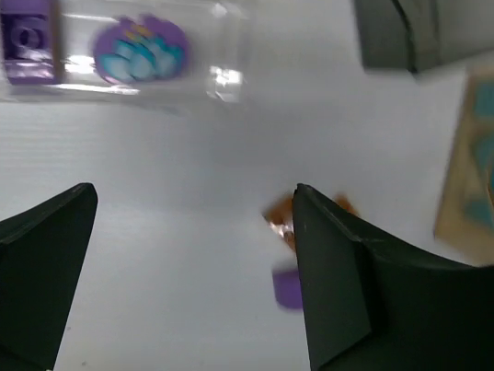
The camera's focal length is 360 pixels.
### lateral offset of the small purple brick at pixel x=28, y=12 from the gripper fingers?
left 10 centimeters

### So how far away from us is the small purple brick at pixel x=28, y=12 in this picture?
23 centimeters

